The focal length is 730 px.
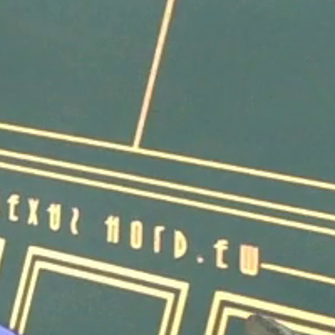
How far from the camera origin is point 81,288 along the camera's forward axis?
1.113 ft

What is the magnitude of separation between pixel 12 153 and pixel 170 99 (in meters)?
0.081

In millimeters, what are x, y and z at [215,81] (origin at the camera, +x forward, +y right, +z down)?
(350, 20, -39)

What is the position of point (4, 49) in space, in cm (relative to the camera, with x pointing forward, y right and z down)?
(37.0, -8.4, -6.0)

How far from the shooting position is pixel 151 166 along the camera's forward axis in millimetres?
346

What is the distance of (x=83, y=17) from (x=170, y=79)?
55 millimetres

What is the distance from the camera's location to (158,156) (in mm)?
347

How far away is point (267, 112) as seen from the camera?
0.344m

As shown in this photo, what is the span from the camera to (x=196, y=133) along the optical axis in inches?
13.64

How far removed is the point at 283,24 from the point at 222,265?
0.369 feet

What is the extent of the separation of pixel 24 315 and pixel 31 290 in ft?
0.041

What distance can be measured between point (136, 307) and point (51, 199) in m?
0.066

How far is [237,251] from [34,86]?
0.128m

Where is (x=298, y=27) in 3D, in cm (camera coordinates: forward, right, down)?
(34.9, 5.6, -6.1)

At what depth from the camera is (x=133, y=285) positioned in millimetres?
336

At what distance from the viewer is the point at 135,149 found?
34.9cm

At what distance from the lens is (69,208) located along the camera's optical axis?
348 mm

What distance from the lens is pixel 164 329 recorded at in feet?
1.083
